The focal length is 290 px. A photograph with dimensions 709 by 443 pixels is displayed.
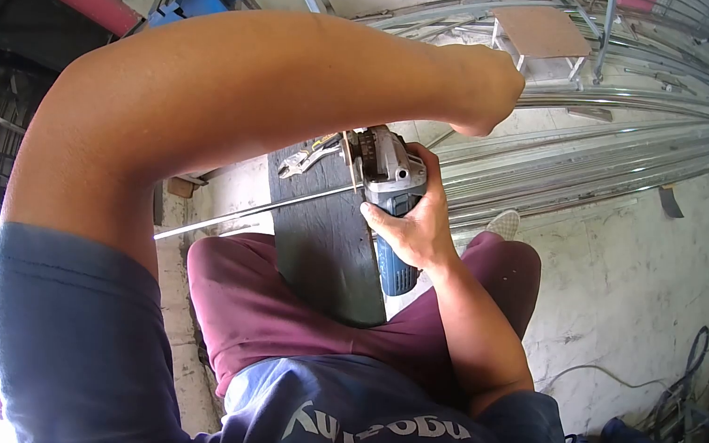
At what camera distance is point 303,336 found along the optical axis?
1.616ft

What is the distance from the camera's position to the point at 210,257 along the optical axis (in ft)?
1.868

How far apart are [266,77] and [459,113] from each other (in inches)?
5.70

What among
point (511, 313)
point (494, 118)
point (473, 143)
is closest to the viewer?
point (494, 118)

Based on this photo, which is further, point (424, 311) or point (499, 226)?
point (499, 226)

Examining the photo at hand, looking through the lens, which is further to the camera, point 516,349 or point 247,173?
point 247,173

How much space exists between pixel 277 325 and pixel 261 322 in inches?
1.28

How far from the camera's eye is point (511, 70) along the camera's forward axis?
0.217 m

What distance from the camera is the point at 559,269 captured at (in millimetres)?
879

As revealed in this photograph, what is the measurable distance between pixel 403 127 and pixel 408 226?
84.5 cm

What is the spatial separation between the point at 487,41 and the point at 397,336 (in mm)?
1306

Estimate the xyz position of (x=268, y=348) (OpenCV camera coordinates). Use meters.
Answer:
(-0.160, 0.240, 0.489)

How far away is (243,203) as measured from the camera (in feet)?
4.133

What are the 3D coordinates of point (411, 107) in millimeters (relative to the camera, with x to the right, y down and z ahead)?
(37, -71, 168)

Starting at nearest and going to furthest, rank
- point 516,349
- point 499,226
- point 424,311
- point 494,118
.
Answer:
1. point 494,118
2. point 516,349
3. point 424,311
4. point 499,226

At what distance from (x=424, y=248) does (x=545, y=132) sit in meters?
1.003

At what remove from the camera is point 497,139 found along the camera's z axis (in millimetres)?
1020

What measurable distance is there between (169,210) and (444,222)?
1382mm

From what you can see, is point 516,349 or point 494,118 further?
point 516,349

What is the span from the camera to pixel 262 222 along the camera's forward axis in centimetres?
116.5

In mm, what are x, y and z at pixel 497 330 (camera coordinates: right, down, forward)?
(196, 148, 338)

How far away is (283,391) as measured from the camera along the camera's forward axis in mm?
269

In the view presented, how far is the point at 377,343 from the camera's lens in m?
0.471
